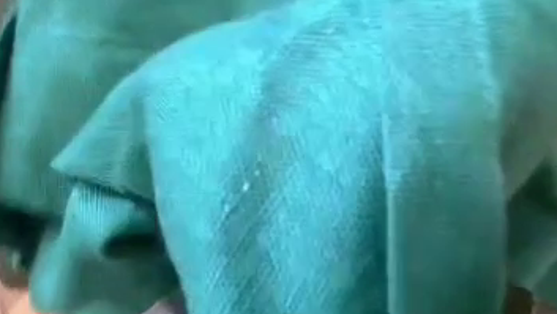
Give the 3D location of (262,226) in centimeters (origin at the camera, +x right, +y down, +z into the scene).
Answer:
(-0.2, 0.9, 6.6)

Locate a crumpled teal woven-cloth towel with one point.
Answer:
(313, 152)

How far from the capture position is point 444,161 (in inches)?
2.53

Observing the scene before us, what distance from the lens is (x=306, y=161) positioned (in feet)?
0.218

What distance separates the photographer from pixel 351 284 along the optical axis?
6.3 cm

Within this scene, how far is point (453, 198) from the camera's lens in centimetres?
6.5

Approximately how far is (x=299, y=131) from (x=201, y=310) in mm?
27

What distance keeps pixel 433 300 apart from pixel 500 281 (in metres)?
0.011

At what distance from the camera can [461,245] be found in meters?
0.066

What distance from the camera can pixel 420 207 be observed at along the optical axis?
6.3 cm

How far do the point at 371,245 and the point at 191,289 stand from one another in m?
0.024

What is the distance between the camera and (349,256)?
0.063 metres

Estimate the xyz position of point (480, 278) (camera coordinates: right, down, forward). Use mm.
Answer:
(27, 16, 67)

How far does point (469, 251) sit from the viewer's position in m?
0.066
